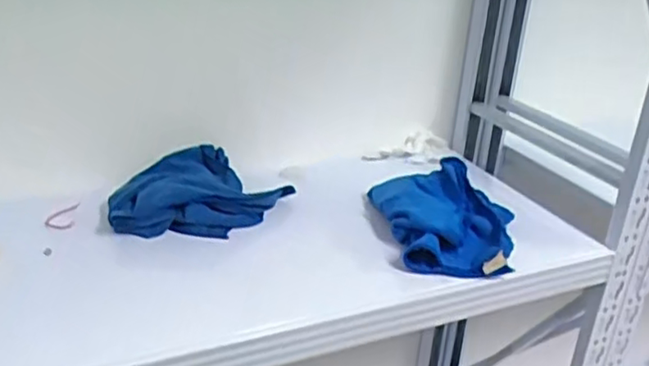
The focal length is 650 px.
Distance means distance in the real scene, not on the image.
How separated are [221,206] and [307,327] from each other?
230 millimetres

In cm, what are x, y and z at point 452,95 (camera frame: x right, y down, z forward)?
(22.8, -15.5, 114.9)

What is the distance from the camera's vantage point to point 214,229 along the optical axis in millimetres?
860

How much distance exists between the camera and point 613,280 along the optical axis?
919mm

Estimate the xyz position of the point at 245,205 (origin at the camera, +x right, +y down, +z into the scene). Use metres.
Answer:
(-0.110, 0.031, 0.897)

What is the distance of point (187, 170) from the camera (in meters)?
0.921

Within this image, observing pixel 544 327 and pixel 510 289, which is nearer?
pixel 510 289

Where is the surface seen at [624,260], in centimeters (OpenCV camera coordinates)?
(42.0, 10.8, 90.5)

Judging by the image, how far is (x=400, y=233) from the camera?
85.9cm

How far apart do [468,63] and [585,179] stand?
26.4 centimetres

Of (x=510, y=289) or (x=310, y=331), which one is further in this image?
(x=510, y=289)

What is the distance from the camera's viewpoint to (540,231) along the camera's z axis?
1.014 meters

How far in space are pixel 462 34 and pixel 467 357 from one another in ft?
2.370

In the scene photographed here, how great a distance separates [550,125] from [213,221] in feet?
1.825

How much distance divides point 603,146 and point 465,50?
25.3cm

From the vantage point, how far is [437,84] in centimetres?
111.2

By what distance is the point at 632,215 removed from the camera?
0.879m

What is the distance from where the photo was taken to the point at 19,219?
856mm

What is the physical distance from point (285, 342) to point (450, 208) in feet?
0.979

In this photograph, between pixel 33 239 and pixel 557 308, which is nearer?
pixel 33 239

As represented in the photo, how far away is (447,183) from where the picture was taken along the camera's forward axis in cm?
89.7

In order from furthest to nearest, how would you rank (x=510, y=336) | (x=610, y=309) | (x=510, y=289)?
(x=510, y=336) → (x=610, y=309) → (x=510, y=289)

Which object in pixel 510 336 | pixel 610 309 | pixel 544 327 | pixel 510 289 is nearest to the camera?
pixel 510 289
